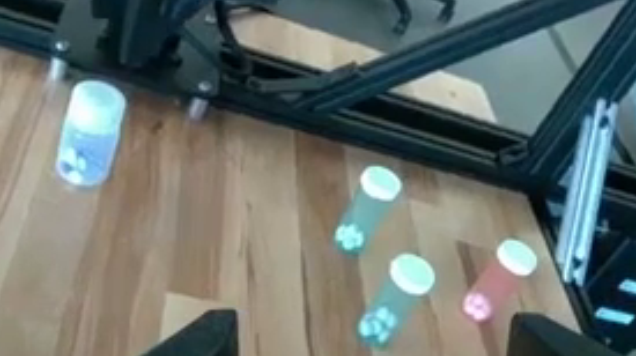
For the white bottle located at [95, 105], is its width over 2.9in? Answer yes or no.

No

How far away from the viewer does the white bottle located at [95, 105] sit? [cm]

45.5cm

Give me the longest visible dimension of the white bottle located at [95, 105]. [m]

0.069m

